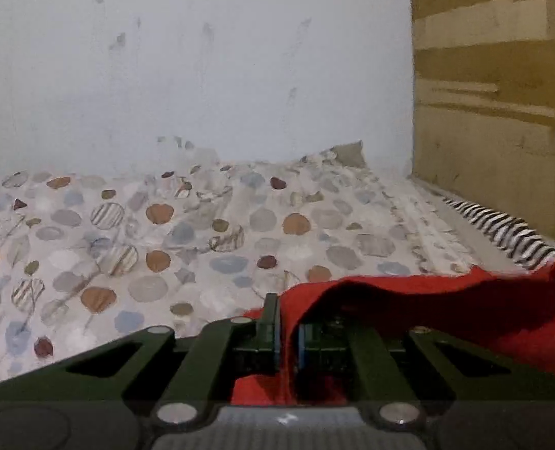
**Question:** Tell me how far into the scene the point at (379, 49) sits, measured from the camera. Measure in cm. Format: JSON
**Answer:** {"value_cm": 163.6}

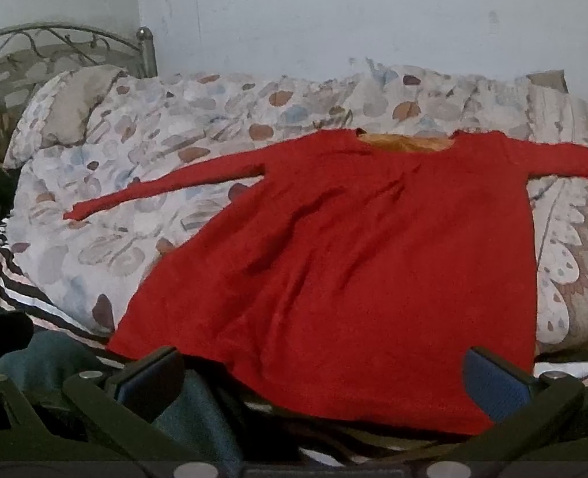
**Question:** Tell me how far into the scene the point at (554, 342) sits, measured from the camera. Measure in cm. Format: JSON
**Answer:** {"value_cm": 26.6}

